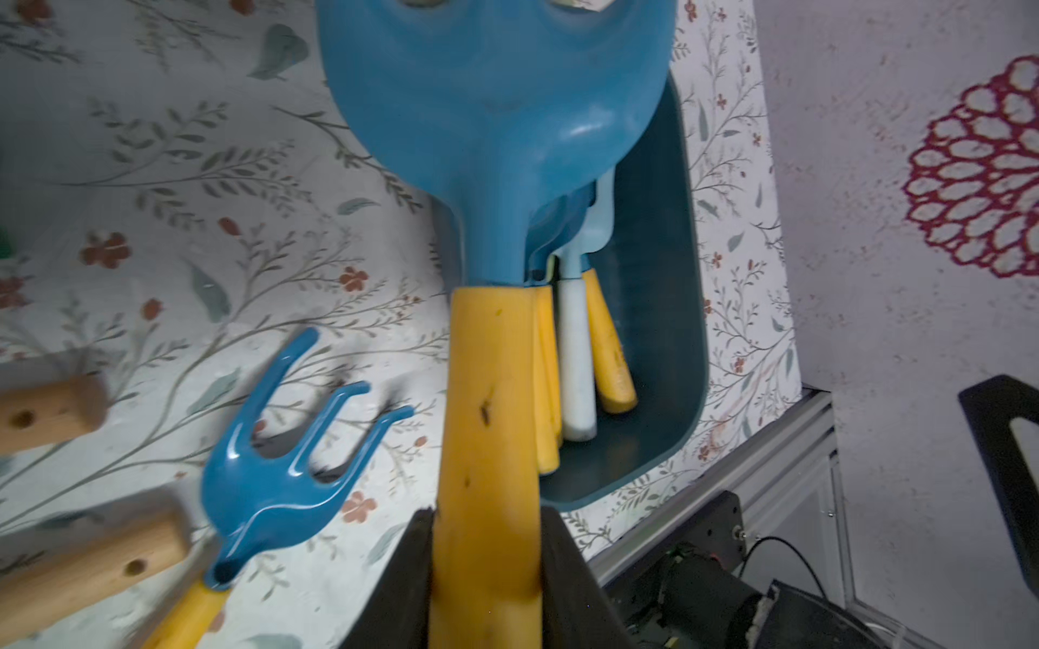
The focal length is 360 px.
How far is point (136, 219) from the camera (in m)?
0.16
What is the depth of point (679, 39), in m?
0.31
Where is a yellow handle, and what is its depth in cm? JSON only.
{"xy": [485, 598], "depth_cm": 6.4}
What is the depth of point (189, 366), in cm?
17.1
